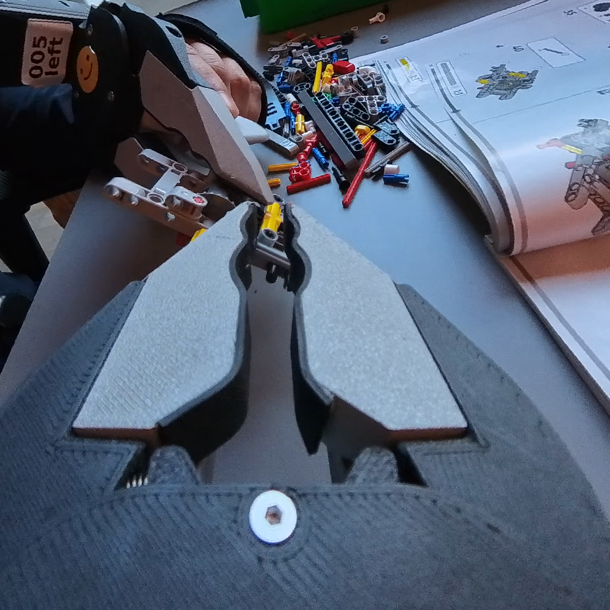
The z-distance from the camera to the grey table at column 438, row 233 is 0.221 metres.
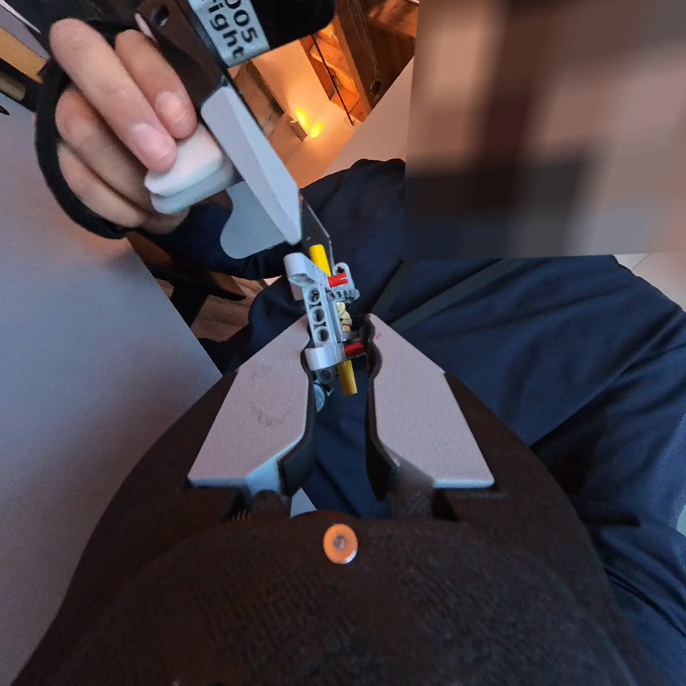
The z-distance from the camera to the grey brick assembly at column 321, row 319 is 0.112 metres.
